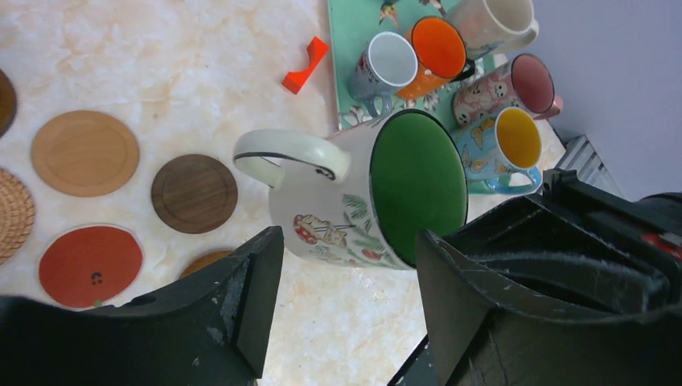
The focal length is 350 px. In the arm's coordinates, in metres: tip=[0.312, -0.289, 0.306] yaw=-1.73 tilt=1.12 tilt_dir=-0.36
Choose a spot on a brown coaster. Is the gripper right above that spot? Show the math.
Brown coaster: pixel (84, 150)
Going straight down, the gripper lands at: (251, 257)
Error right in the picture ≈ -0.177 m
Error up in the picture ≈ 0.102 m
Picture right, in the arm's axes = (cos(yaw), sin(yaw)) = (cos(-1.73), sin(-1.73)) = (-0.159, -0.987)
Picture up, in the arm's axes = (-sin(yaw), cos(yaw)) = (0.987, -0.159)
Move = error right × picture right + error up × picture up = -0.177 × (-0.159, -0.987) + 0.102 × (0.987, -0.159) = (0.129, 0.158) m
Goal = tip + move = (0.312, -0.289) + (0.129, 0.158) = (0.441, -0.131) m
Distance to move = √(0.129² + 0.158²) = 0.204 m
Lined up (within 0.02 m)? 0.204 ≥ 0.02, so no
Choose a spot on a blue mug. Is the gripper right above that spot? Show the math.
Blue mug: pixel (498, 145)
Going straight down, the gripper lands at: (251, 257)
Error right in the picture ≈ 0.273 m
Error up in the picture ≈ 0.139 m
Picture right, in the arm's axes = (cos(yaw), sin(yaw)) = (cos(-1.73), sin(-1.73)) = (-0.159, -0.987)
Picture up, in the arm's axes = (-sin(yaw), cos(yaw)) = (0.987, -0.159)
Move = error right × picture right + error up × picture up = 0.273 × (-0.159, -0.987) + 0.139 × (0.987, -0.159) = (0.094, -0.292) m
Goal = tip + move = (0.312, -0.289) + (0.094, -0.292) = (0.406, -0.581) m
Distance to move = √(0.094² + (-0.292)²) = 0.307 m
Lined up (within 0.02 m)? 0.307 ≥ 0.02, so no
